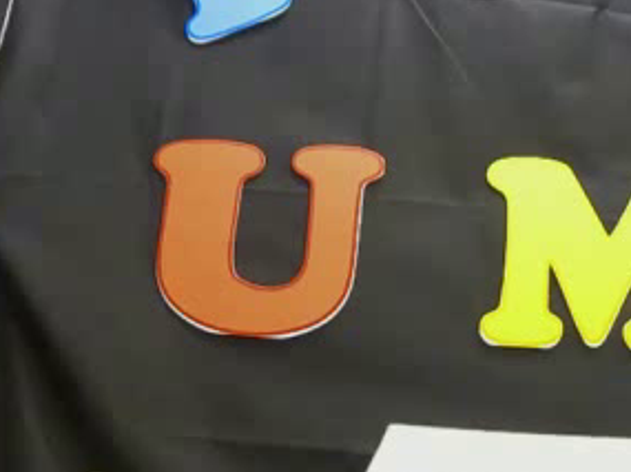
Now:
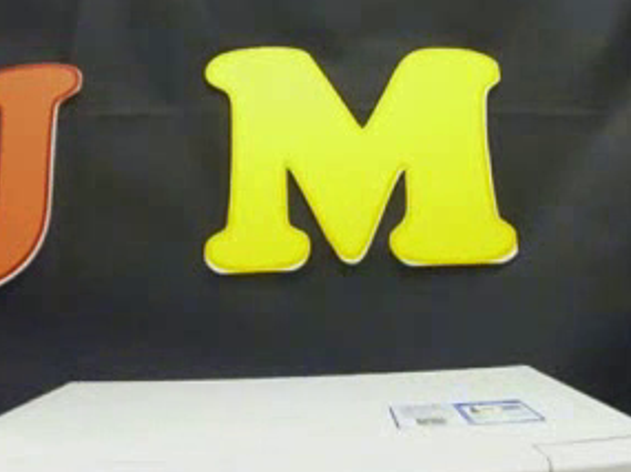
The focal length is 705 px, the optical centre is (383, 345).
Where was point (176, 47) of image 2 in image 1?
[460, 146]
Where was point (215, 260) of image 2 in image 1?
[487, 334]
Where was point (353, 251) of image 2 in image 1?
[594, 337]
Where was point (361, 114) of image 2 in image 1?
[609, 223]
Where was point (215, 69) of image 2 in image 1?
[495, 172]
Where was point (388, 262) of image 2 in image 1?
[620, 348]
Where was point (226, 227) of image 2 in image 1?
[498, 307]
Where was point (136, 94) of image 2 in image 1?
[427, 184]
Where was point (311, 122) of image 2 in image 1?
[569, 227]
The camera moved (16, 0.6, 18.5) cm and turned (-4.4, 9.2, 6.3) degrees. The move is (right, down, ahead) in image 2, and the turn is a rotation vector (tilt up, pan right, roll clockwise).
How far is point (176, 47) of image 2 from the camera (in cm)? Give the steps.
Match in image 1: (460, 146)
Lens distortion: too large to triangulate
Estimated depth ≈ 70.5 cm
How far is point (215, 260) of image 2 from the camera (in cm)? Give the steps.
Match in image 1: (487, 334)
Lens distortion: too large to triangulate
Estimated depth ≈ 72.2 cm
